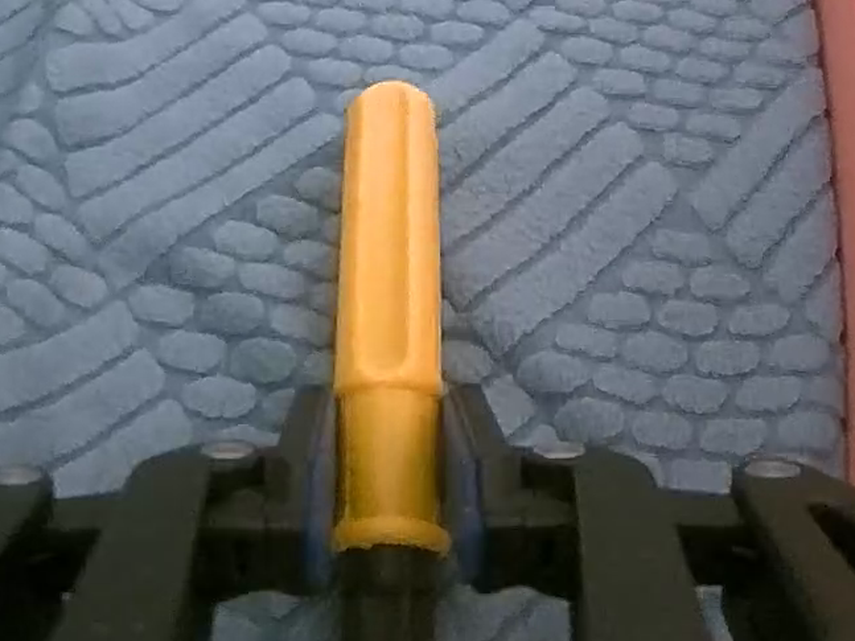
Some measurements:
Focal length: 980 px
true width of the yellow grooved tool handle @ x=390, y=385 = 0.016 m.
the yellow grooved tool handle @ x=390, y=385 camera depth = 0.143 m.
